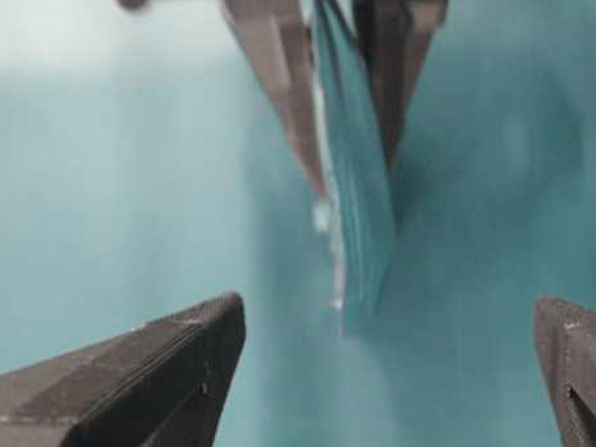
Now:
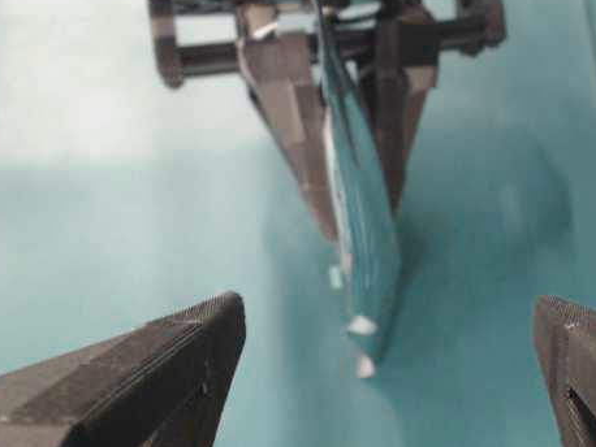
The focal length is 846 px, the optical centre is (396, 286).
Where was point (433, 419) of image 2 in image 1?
[423, 377]
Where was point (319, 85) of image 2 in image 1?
[308, 23]
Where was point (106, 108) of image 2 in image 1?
[62, 10]
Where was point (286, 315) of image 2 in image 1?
[267, 259]
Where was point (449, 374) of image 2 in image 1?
[441, 330]
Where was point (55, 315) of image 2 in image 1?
[11, 251]
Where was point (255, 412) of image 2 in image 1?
hidden
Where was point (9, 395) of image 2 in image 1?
on the gripper
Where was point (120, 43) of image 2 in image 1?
out of view
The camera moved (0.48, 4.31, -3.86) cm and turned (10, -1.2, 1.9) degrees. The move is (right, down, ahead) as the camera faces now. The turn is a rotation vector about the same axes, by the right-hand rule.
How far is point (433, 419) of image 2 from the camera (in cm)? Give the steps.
Same point in image 1: (423, 377)
Lens distortion: small
Corrected for the turn = (423, 377) rotated by (-10, 1.2, -1.9) degrees = (448, 530)
Disparity in y = 530 - 419 = 111 px
Pixels from centre = 530 - 286 = 244 px
Depth = (focal length * move down - pixels from centre * move ahead) / disparity = (846 * 4.31 - 244 * (-3.86)) / 111 = (3646.26 - (-941.84)) / 111 = 4588.1 / 111 = 41.3 cm
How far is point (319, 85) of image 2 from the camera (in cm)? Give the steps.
Same point in image 1: (308, 23)
Lens distortion: small
Corrected for the turn = (308, 23) rotated by (-10, 1.2, -1.9) degrees = (323, 181)
Disparity in y = 181 - 85 = 96 px
Pixels from centre = 181 - 286 = -105 px
Depth = (focal length * move down - pixels from centre * move ahead) / disparity = (846 * 4.31 - (-105) * (-3.86)) / 96 = (3646.26 - 405.3) / 96 = 3240.96 / 96 = 33.8 cm
